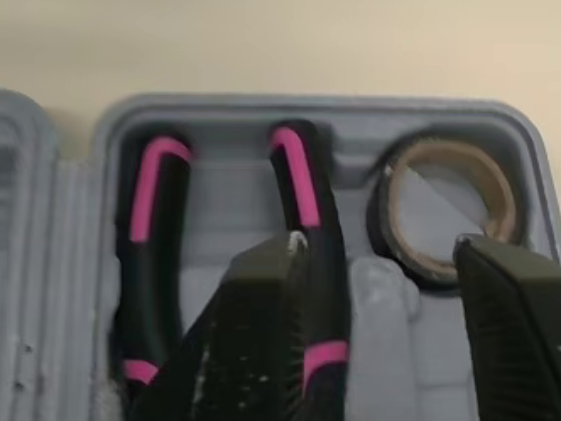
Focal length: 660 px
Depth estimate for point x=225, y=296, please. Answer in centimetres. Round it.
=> 8 cm
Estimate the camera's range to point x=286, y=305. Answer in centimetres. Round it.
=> 8 cm
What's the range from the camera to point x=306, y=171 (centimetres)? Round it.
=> 16 cm
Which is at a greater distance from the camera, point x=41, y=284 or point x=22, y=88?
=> point x=22, y=88
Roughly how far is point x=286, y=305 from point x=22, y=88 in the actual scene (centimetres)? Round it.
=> 14 cm
